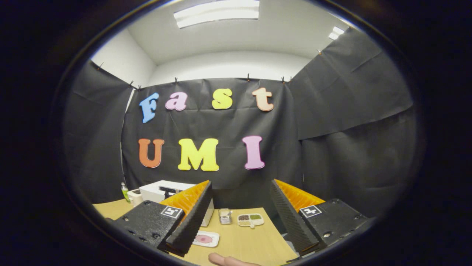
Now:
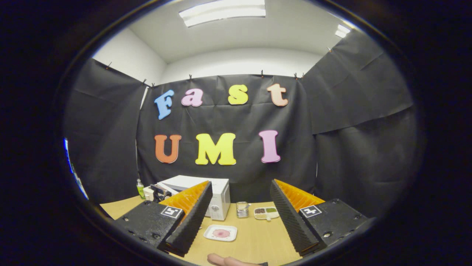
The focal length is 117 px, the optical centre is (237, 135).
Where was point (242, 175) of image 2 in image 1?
[225, 181]
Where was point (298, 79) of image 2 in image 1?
[285, 83]
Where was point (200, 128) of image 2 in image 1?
[182, 133]
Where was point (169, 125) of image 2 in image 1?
[153, 129]
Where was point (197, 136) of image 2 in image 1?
[180, 141]
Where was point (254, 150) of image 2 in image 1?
[237, 156]
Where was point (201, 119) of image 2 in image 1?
[185, 123]
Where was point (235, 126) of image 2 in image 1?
[219, 132]
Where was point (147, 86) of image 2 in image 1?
[134, 88]
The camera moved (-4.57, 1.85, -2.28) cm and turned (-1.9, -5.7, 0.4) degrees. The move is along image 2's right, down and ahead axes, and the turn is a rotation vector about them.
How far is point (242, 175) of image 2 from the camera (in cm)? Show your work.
Same point in image 1: (225, 181)
Lens distortion: too large to triangulate
Estimated depth ≈ 91.0 cm
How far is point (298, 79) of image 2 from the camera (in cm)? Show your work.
Same point in image 1: (285, 83)
Lens distortion: too large to triangulate
Estimated depth ≈ 107.4 cm
